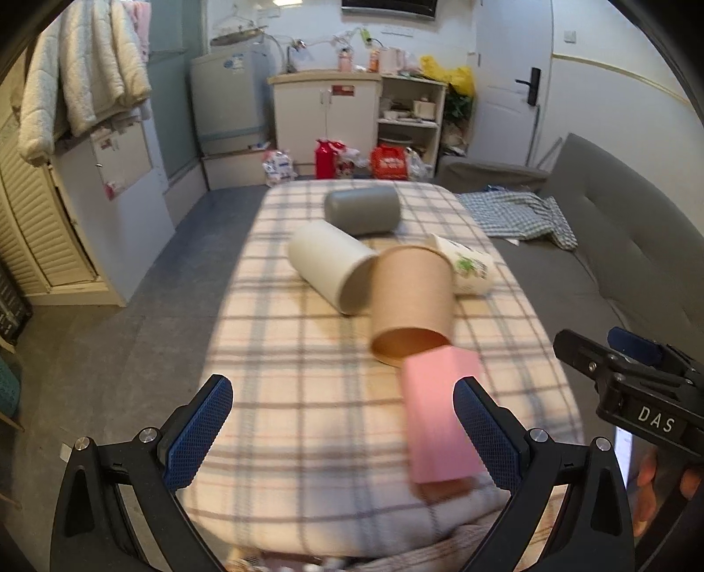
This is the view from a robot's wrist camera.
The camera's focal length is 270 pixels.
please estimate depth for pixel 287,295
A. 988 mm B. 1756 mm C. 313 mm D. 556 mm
C.

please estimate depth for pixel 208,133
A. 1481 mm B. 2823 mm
A.

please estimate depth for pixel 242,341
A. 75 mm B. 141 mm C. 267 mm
C.

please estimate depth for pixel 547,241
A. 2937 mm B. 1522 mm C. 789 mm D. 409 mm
C.

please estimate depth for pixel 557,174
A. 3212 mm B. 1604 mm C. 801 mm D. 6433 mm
C.

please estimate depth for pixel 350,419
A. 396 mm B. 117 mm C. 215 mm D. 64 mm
C.

